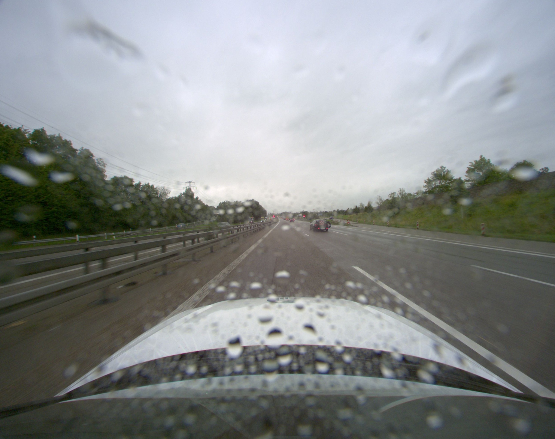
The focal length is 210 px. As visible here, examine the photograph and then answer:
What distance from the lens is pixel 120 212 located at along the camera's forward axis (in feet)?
154

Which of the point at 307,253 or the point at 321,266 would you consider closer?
the point at 321,266

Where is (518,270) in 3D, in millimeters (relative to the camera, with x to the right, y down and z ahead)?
(6535, 1427, 5712)

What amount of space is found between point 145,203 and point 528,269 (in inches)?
2986

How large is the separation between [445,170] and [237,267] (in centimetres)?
5898

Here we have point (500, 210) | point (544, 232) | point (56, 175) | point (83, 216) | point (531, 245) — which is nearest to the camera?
point (531, 245)

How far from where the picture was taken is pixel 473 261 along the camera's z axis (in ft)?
23.1

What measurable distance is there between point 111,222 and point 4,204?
69.5 feet

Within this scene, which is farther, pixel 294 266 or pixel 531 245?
pixel 531 245

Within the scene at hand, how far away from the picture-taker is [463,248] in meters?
9.96

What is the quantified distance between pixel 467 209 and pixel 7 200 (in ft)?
191

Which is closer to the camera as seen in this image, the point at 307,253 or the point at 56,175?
the point at 307,253

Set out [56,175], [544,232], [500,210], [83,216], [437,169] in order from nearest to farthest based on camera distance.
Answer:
[544,232]
[500,210]
[56,175]
[83,216]
[437,169]

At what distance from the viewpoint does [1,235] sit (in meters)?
25.8

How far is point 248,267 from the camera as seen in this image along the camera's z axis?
6.75 m

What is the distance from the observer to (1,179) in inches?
983

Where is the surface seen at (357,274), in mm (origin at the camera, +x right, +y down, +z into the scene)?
(2093, 1505, 5691)

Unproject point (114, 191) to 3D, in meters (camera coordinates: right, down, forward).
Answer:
(-39.17, -6.31, 48.75)

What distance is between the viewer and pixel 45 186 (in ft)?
96.5

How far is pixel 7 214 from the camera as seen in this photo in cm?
2501

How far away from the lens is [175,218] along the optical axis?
256 ft

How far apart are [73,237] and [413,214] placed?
58.4 metres

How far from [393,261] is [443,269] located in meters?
1.50
